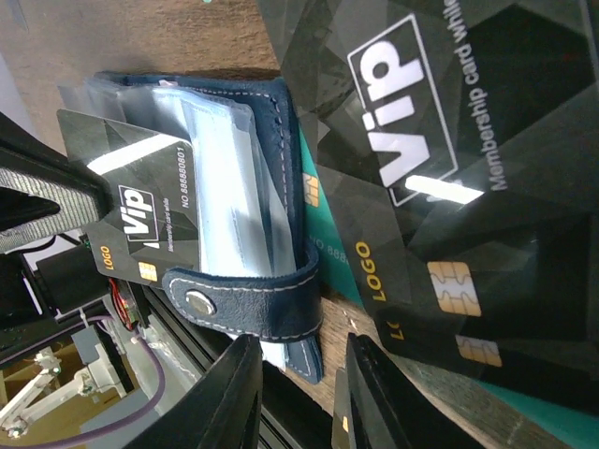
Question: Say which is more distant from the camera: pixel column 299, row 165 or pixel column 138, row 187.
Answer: pixel column 138, row 187

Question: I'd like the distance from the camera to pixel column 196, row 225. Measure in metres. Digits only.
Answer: 0.138

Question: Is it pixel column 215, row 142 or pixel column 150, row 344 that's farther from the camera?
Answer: pixel column 150, row 344

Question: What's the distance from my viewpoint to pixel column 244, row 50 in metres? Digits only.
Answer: 0.093

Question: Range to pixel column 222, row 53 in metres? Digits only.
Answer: 0.101

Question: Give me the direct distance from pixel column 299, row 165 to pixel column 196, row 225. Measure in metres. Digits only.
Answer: 0.062

